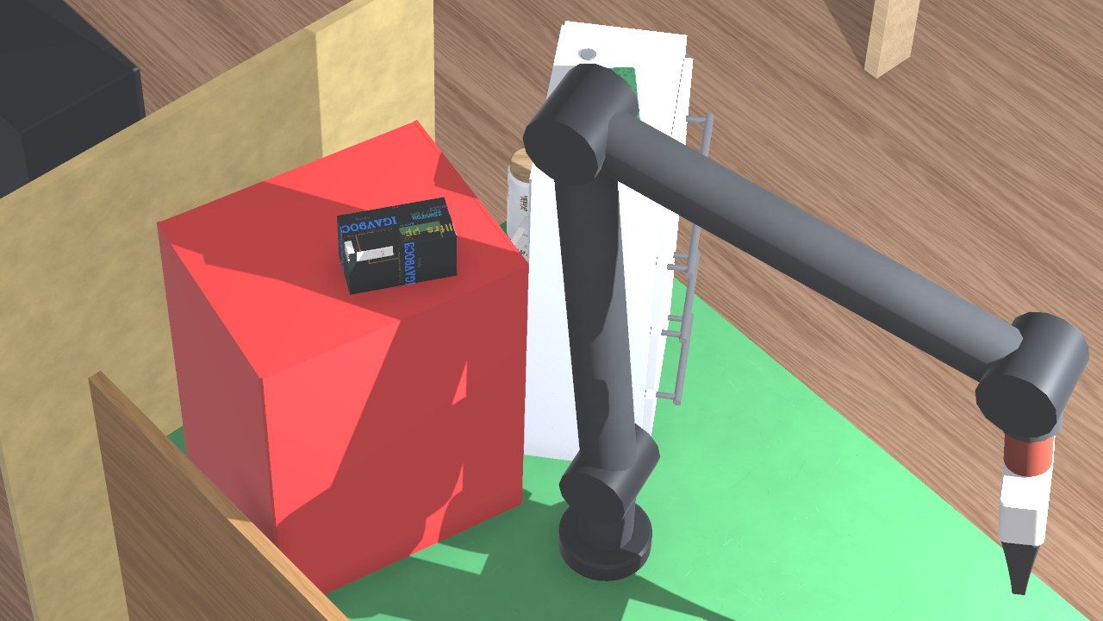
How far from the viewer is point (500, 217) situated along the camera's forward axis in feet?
16.940

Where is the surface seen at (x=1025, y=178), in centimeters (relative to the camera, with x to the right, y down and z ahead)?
(95.1, -26.6, 527.0)

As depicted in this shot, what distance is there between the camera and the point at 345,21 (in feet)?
12.616

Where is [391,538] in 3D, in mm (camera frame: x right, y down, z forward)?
(-208, 297, 3422)

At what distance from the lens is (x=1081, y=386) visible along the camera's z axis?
4.918 metres

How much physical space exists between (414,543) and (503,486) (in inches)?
5.54

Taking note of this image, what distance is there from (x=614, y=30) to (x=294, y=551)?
779mm

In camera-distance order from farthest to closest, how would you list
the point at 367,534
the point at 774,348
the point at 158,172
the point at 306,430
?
1. the point at 774,348
2. the point at 158,172
3. the point at 367,534
4. the point at 306,430

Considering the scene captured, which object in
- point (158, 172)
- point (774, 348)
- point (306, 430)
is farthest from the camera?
point (774, 348)

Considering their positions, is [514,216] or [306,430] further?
[514,216]

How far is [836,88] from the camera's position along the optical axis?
17.799ft

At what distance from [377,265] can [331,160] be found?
0.228m

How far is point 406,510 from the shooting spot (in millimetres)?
3394

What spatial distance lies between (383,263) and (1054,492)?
79.69 inches

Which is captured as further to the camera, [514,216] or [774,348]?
[774,348]

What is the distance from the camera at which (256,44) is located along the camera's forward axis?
5.468 metres

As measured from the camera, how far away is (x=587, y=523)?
11.210ft

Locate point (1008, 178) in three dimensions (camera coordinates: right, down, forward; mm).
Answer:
(918, -266, 5269)

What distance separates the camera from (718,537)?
11.498 feet

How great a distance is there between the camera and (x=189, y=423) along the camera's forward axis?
11.372ft

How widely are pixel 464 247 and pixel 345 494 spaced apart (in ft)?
1.183

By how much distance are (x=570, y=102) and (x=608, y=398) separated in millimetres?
470
